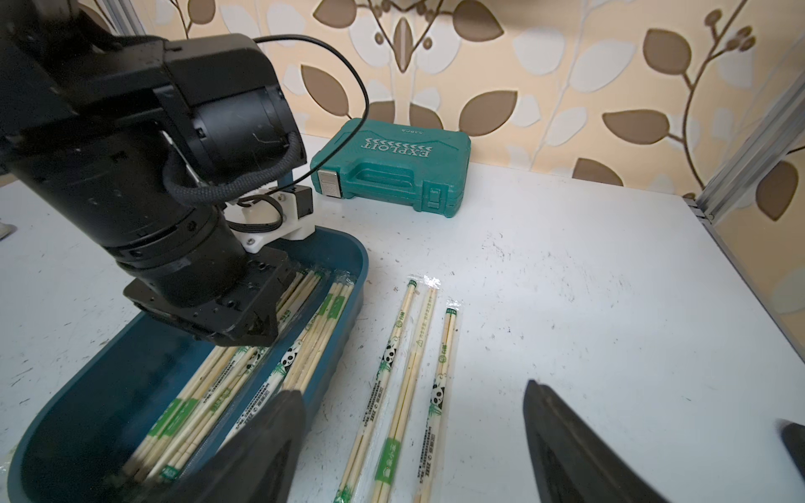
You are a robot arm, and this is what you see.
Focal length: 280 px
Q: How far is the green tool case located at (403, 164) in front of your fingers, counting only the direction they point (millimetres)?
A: It's 399 millimetres.
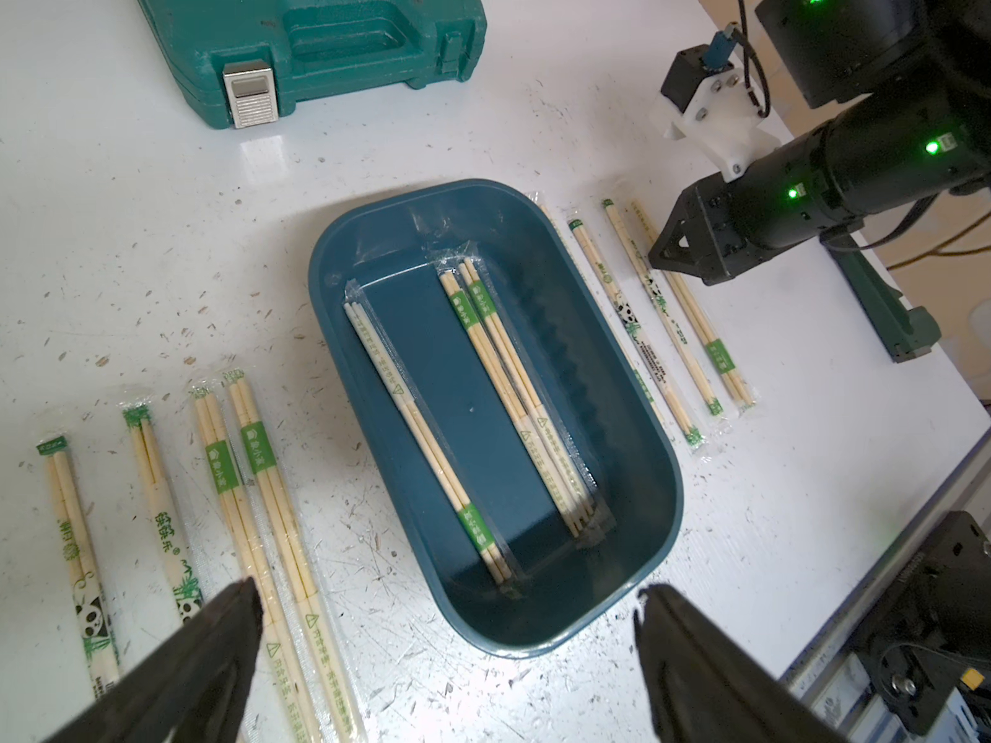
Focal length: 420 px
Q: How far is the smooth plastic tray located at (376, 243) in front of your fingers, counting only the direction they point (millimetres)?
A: It's 217 millimetres.
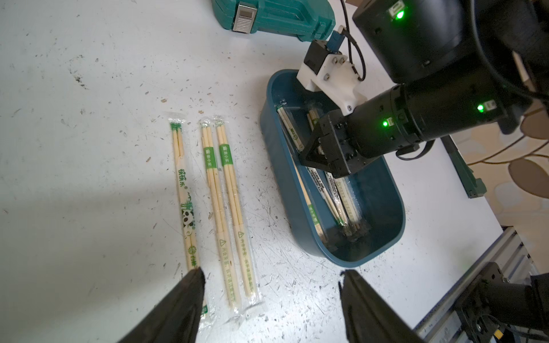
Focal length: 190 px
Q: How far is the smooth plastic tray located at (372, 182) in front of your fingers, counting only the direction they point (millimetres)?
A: It's 195 millimetres.
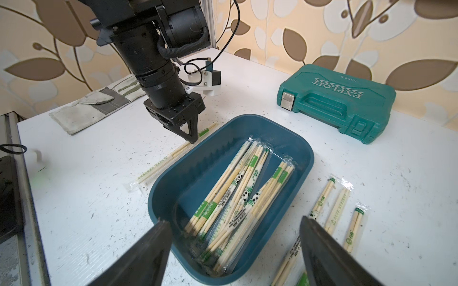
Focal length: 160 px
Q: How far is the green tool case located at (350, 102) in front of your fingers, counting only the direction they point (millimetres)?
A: It's 312 millimetres.
